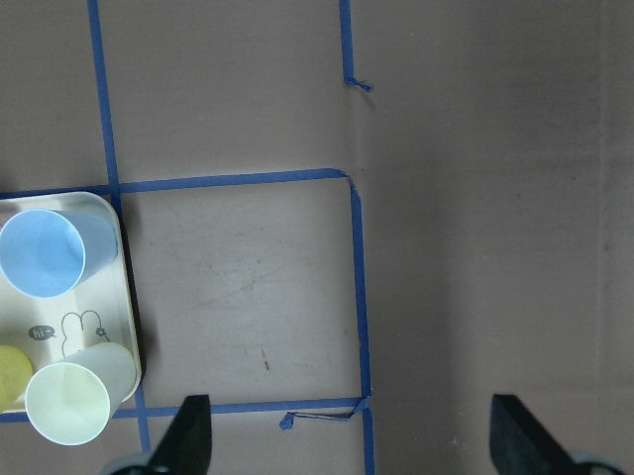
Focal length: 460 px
The surface at (381, 362) lies at roughly 18.7 inches from the camera.
From the viewpoint of this photo, the surface at (427, 262) is 18.1 inches away.
The 3D distance between the surface at (364, 156) and the surface at (427, 262) comes to 4.8 inches.
The direct distance between the surface at (54, 246) and the surface at (6, 191) works out to 3.3 inches.
The surface at (54, 246) has a depth from the camera of 17.7 inches.
In this image, the depth of the surface at (84, 319) is roughly 18.9 inches.
The distance from the camera to the surface at (364, 156) is 17.6 inches.
The camera depth at the surface at (6, 191) is 18.3 inches.
